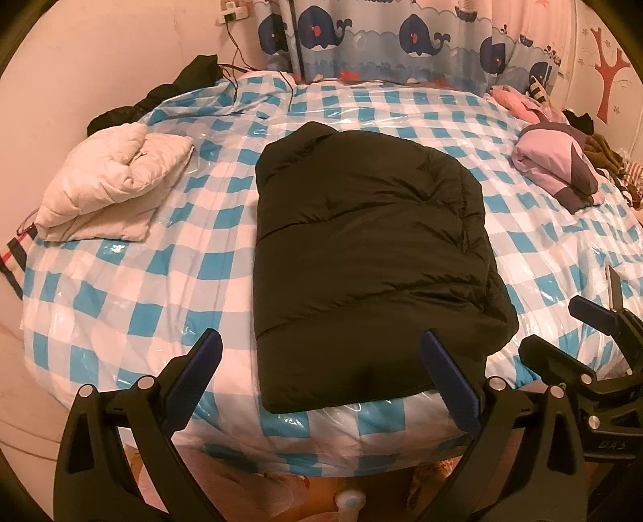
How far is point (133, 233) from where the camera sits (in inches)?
13.91

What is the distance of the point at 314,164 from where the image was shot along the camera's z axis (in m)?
0.295

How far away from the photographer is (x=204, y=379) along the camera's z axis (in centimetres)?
8.7

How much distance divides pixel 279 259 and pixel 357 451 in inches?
10.09

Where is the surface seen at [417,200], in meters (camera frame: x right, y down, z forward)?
(0.109, -0.067, 0.250)

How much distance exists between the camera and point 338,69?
0.875 meters

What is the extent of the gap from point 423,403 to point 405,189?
248mm

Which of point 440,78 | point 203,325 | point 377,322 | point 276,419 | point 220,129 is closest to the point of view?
point 377,322

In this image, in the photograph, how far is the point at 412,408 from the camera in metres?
0.236

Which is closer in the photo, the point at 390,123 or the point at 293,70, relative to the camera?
the point at 390,123

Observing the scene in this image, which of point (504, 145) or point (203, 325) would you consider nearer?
point (203, 325)

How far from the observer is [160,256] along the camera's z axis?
37.2cm

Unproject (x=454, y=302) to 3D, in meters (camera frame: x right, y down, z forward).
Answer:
(0.111, 0.033, 0.179)

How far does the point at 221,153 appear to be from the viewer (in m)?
0.565

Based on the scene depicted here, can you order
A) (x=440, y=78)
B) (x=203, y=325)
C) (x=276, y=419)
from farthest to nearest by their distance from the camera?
1. (x=440, y=78)
2. (x=203, y=325)
3. (x=276, y=419)

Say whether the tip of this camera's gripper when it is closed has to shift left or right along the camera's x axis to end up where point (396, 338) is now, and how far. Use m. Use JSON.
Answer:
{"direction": "right", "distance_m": 0.057}

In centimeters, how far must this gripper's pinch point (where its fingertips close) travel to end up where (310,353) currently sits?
6.3

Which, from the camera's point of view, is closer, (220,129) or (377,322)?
(377,322)

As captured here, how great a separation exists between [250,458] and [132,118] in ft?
2.704

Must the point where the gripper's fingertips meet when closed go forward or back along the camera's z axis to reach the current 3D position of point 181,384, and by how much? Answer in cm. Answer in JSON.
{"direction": "back", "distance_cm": 6.1}

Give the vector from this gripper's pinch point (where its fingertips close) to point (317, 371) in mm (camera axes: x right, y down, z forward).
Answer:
(-1, 49, 46)

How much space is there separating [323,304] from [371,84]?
1.031 meters

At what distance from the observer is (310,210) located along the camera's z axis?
26.1cm

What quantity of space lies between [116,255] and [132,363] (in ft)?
0.657

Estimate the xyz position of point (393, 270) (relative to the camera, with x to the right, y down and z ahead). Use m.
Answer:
(0.059, 0.007, 0.188)

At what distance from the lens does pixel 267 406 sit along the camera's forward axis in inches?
7.12

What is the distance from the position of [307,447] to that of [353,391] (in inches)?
6.06
